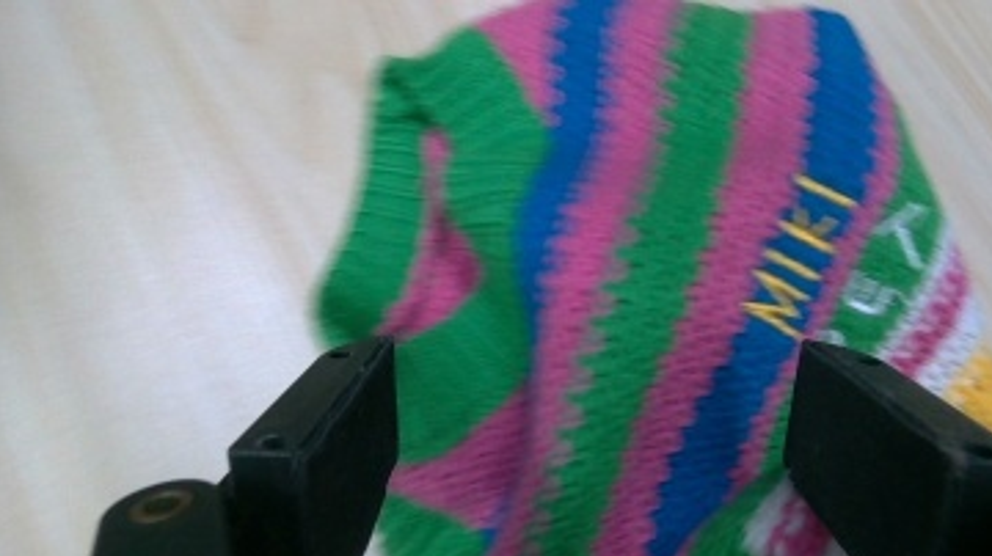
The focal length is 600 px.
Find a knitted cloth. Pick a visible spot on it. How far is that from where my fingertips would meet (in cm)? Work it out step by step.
Where the fingertips would meet: pixel (580, 376), depth ~ 11.2 cm
Knitted cloth: pixel (648, 210), depth ~ 12.4 cm
Ahead = object depth - fingertip depth = 12.4 - 11.2 = 1.2 cm
Right of the fingertips ~ 1.5 cm
Down from the fingertips ~ -3.4 cm
Distance = sqrt(ahead**2 + right**2 + down**2) = sqrt(1.2**2 + 1.5**2 + (-3.4)**2) = 3.9 cm
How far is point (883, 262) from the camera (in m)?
0.121
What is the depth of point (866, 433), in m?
0.079
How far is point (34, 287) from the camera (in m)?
0.156
